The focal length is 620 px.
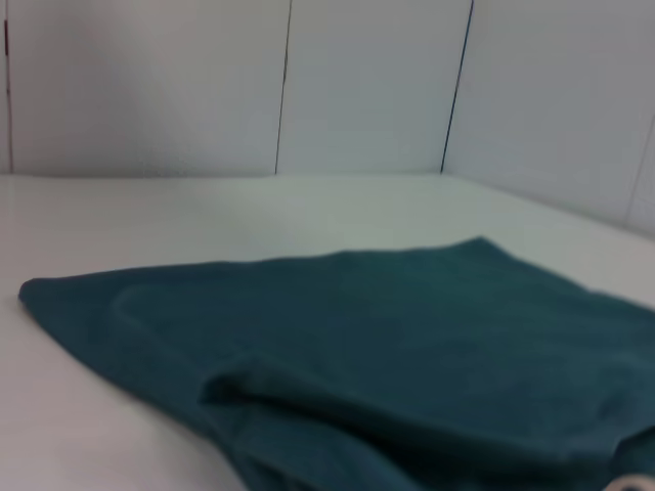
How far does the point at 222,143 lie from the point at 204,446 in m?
0.701

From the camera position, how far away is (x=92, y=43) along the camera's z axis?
0.846m

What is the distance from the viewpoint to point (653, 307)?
64.0 cm

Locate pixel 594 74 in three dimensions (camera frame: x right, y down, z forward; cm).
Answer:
(43.2, -27.9, 99.7)

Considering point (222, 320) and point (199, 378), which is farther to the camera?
point (222, 320)

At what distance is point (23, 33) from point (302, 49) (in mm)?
408

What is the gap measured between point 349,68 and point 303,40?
10.4 centimetres

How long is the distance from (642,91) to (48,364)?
2.938 feet

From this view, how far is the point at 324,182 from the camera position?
1.045 m

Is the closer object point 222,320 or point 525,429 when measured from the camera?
point 525,429

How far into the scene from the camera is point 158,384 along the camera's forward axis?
0.390 m

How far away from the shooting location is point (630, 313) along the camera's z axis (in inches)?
23.20

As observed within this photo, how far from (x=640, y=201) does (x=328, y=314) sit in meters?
0.657

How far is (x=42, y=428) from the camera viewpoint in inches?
13.59

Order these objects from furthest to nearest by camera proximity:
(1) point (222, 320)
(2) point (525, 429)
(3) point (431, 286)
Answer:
(3) point (431, 286) > (1) point (222, 320) > (2) point (525, 429)

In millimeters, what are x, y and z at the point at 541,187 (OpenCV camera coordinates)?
(386, -109, 1095)

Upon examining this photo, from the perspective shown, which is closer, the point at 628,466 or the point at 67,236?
the point at 628,466

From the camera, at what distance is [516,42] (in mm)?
1110

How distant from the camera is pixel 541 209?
3.432 ft

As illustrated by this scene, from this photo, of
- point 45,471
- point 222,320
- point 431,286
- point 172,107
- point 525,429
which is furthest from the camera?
point 172,107

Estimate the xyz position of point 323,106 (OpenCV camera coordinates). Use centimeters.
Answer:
(0.5, -24.4, 106.5)

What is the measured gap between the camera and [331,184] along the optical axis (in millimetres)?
1034

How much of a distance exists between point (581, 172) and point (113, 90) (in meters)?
0.739
